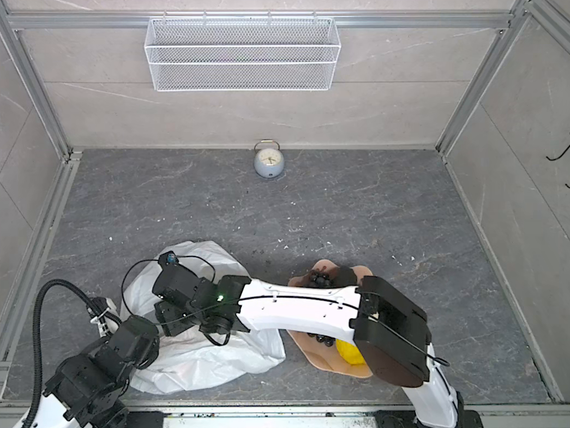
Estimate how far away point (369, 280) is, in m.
0.517
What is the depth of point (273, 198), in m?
1.113
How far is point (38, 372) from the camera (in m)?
0.554
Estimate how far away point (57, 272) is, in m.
0.973
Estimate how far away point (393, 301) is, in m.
0.511
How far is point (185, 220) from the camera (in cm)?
106.6
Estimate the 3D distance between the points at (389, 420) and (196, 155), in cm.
81.9
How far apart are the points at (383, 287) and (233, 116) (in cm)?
76.6
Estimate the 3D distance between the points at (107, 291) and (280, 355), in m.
0.426
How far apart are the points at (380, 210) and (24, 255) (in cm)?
96.3
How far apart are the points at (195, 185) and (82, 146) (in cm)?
41.1
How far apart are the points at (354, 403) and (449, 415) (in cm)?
22.9
